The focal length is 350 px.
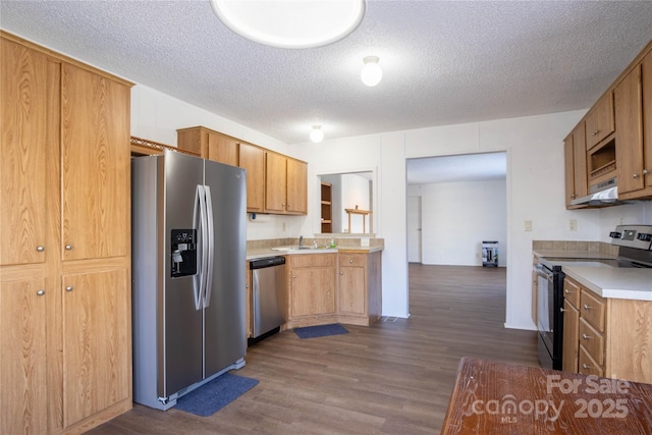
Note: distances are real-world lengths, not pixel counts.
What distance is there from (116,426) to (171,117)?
249cm

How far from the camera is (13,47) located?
169 cm

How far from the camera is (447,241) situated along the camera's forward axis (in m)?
9.62

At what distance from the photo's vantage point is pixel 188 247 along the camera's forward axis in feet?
7.88

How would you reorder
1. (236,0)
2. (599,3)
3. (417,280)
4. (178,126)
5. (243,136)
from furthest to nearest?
(417,280) > (243,136) > (178,126) > (599,3) > (236,0)

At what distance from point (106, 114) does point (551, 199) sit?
4.17 m

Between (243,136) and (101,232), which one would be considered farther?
(243,136)

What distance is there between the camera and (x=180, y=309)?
91.5 inches

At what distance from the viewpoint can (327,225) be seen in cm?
564

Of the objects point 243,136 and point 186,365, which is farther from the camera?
point 243,136

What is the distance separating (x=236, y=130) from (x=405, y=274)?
2.73 meters

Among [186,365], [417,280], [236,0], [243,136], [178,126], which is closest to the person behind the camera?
[236,0]

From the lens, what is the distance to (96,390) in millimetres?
2035

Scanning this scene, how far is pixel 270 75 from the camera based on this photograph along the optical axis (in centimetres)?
277

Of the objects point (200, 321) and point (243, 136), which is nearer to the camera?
point (200, 321)

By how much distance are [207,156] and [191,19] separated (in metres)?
1.39

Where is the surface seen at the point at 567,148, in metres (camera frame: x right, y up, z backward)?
(2.48, 0.71, -3.54)

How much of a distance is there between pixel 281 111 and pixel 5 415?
120 inches

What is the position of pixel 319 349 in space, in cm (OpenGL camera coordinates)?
(-6, -126, -328)

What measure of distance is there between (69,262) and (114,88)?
109 centimetres

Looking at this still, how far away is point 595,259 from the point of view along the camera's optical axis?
9.09ft

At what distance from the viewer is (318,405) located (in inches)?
89.4

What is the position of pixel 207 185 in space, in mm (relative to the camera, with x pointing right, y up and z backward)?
(-868, 231, -2527)
